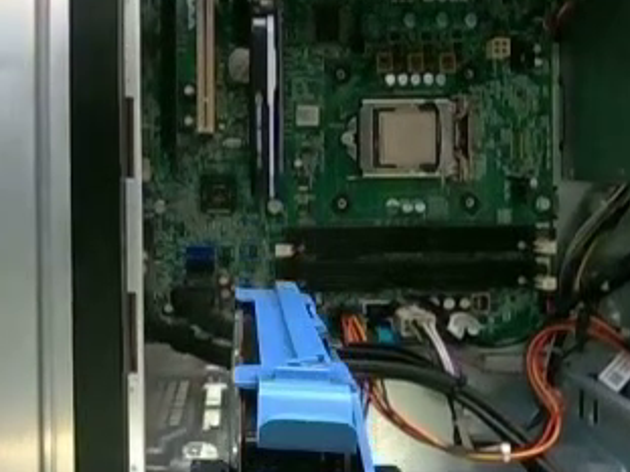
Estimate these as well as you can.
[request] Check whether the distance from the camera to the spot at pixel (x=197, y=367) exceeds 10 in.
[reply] Yes
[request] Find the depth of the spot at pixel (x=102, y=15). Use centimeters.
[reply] Around 30 cm
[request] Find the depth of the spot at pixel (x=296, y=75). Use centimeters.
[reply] Around 46 cm
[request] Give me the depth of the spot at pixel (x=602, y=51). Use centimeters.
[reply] Around 43 cm
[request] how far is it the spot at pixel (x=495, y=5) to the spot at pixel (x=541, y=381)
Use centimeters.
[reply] Around 21 cm
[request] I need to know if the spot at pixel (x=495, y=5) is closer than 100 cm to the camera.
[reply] Yes
